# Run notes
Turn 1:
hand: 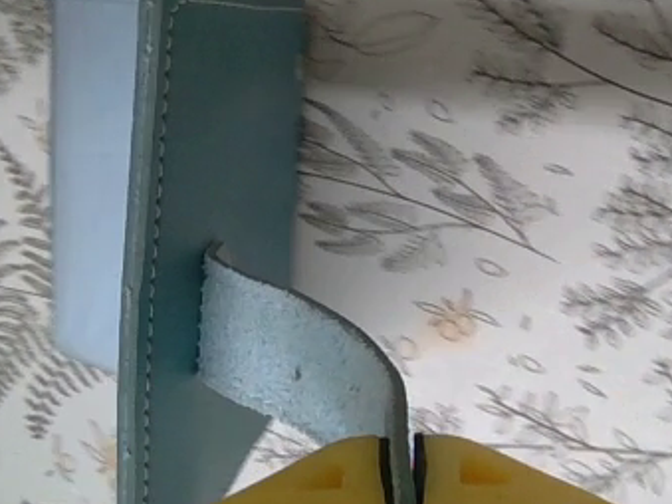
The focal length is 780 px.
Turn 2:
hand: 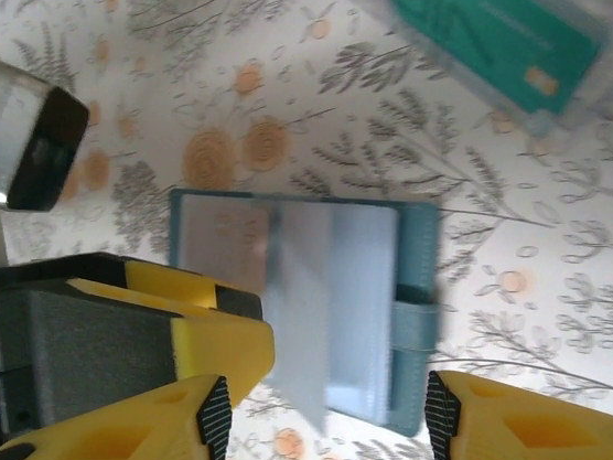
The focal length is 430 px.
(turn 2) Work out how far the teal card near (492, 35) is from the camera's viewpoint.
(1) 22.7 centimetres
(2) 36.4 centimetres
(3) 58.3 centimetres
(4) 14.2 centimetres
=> 4
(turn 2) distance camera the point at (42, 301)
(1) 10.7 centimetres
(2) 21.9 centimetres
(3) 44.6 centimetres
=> 1
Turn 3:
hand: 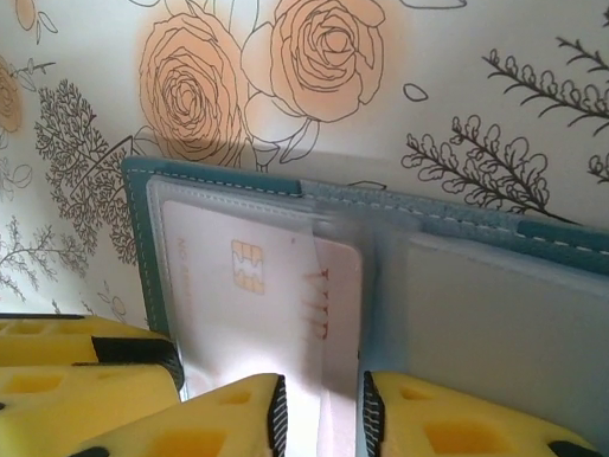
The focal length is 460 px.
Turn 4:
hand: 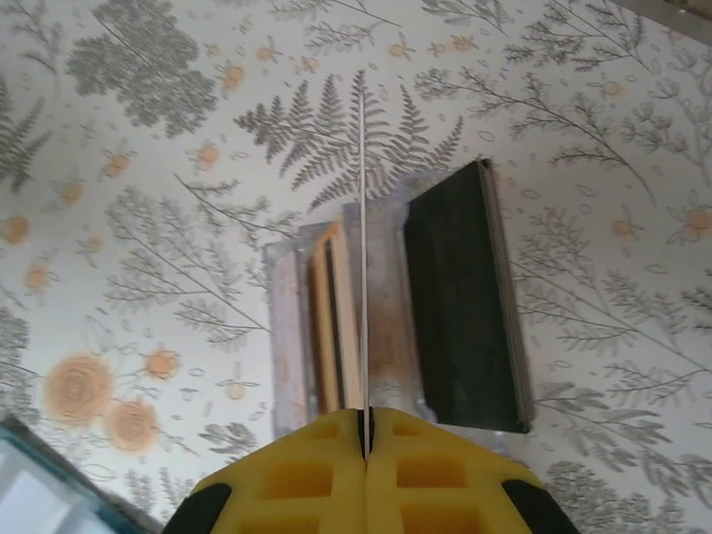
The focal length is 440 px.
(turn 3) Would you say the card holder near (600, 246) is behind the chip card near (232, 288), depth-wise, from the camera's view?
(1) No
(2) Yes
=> 1
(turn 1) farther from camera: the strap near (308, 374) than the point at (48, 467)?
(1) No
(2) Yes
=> 1
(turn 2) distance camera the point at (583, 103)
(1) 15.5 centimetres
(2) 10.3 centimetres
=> 1
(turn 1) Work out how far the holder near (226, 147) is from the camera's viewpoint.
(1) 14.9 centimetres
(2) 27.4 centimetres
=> 1
